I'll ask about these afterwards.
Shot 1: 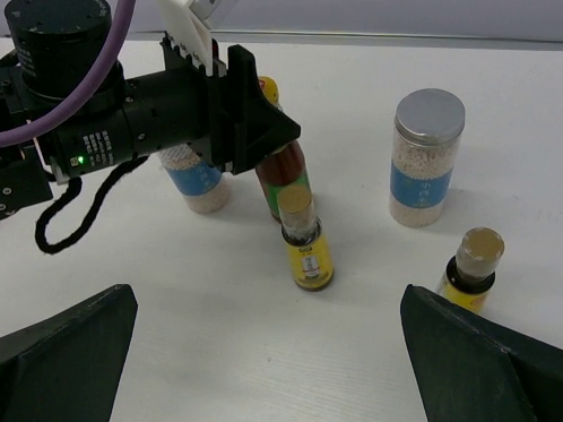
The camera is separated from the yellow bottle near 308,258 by 41.1 centimeters.
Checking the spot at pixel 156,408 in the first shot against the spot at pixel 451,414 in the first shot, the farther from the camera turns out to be the spot at pixel 156,408 in the first shot.
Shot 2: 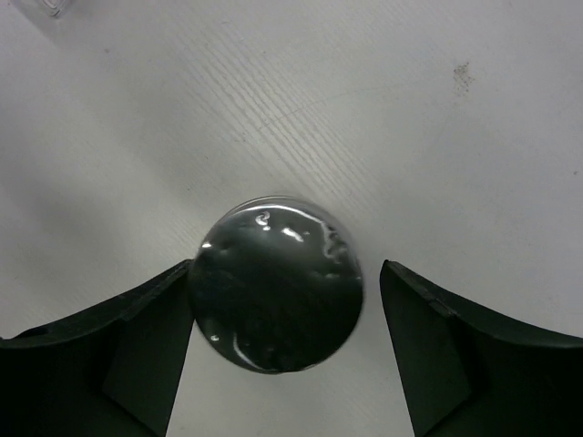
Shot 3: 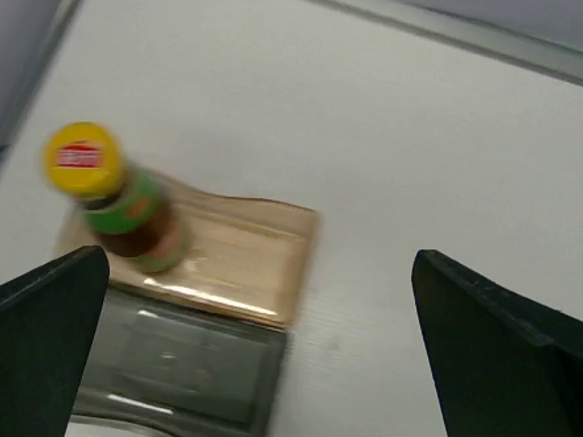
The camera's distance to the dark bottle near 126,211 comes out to 25.1 centimeters.
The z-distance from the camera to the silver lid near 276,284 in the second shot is 10.8 centimeters.
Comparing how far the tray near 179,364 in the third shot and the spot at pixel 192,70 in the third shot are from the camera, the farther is the spot at pixel 192,70 in the third shot.
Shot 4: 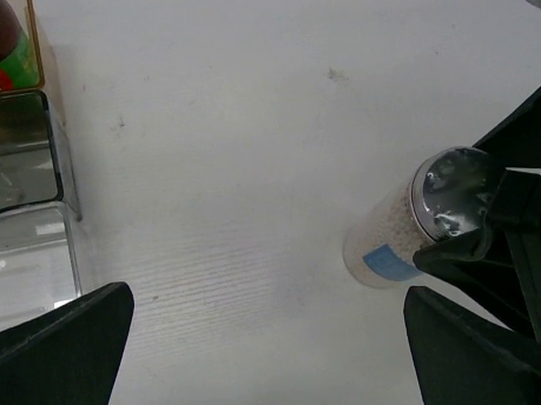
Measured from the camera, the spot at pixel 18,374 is 8.7 centimeters away.
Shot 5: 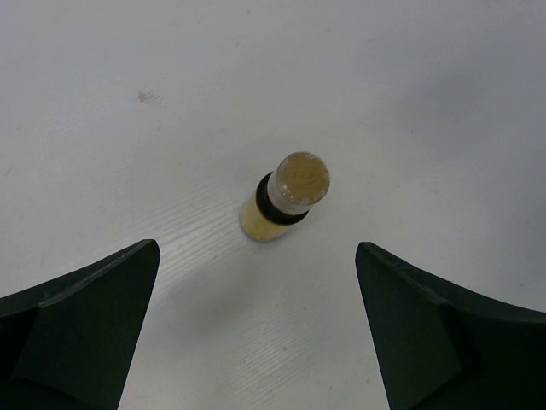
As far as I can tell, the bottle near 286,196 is 16.5 centimeters from the camera.
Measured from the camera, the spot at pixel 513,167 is 36.3 centimeters away.
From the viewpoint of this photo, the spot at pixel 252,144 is 32.1 centimeters away.
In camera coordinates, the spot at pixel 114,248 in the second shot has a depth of 26.5 centimeters.
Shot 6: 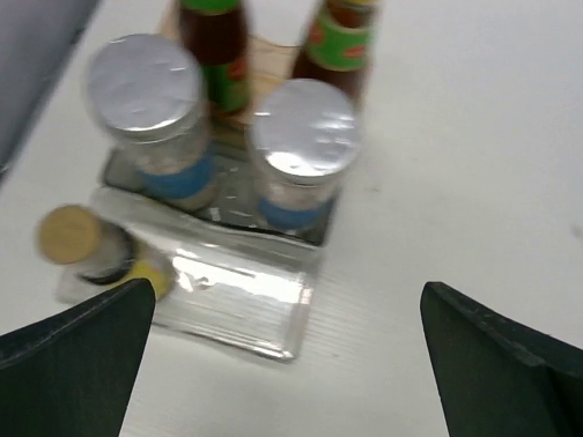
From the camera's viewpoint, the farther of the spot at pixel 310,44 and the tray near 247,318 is the tray near 247,318.
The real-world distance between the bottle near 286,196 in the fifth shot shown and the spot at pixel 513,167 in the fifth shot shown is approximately 32.9 centimeters.
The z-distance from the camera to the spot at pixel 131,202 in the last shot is 36.5 centimeters.
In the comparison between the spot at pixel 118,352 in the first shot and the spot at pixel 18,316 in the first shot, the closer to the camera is the spot at pixel 118,352 in the first shot.
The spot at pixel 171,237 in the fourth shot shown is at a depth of 36.2 centimeters.
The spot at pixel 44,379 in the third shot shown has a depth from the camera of 11.2 centimeters.
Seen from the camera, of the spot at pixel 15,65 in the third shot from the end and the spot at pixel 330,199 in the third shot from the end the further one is the spot at pixel 330,199 in the third shot from the end.
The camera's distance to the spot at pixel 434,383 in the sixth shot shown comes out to 35.6 centimeters.
